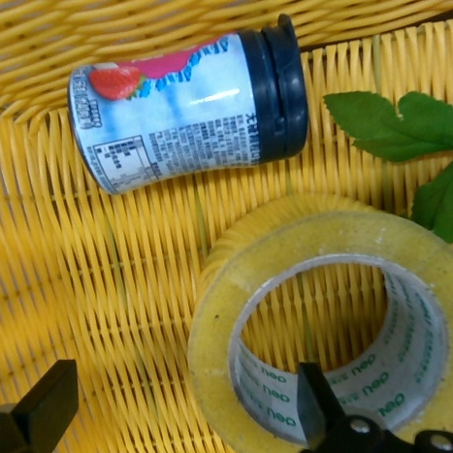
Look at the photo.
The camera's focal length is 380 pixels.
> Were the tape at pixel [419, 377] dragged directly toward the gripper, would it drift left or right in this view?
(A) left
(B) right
A
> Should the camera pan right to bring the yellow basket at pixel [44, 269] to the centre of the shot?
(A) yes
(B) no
B
